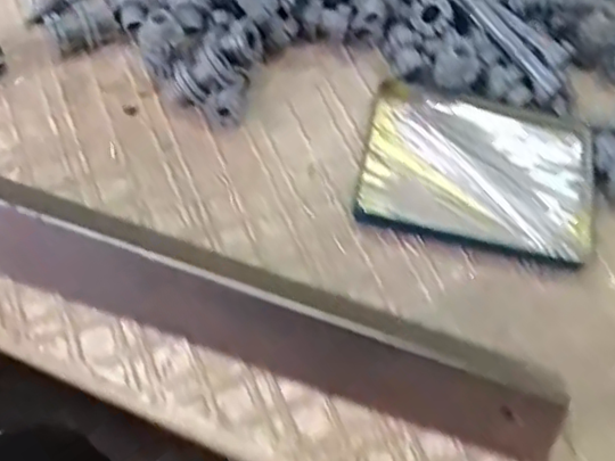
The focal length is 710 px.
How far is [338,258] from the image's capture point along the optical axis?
366mm

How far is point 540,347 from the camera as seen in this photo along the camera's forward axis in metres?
0.357

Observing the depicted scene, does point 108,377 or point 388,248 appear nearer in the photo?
point 108,377

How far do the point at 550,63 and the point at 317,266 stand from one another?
190 millimetres

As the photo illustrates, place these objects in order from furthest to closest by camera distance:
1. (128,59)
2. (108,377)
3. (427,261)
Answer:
1. (128,59)
2. (427,261)
3. (108,377)

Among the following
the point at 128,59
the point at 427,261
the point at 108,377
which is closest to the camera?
the point at 108,377

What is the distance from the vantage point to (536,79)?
0.411m

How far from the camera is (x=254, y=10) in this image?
41.8 centimetres

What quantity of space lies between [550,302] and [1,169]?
0.297 metres

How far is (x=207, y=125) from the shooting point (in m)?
0.401

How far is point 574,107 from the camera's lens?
43.7cm

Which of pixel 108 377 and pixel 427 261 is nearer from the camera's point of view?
pixel 108 377

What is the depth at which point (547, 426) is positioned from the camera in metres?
0.319

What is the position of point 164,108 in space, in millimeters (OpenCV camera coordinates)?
(-82, -70, 401)

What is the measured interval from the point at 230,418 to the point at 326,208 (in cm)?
12.1

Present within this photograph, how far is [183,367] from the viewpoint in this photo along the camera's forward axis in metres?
0.332

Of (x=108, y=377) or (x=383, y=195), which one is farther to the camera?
(x=383, y=195)

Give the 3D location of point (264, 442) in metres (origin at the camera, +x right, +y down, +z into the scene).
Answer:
(-0.019, 0.096, 0.321)

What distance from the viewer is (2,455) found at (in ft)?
2.135

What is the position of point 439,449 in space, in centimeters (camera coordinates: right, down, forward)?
(6.0, 10.0, 32.9)

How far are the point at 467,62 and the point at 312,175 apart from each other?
0.370 feet

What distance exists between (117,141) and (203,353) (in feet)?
0.432

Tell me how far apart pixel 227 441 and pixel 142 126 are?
0.178 metres
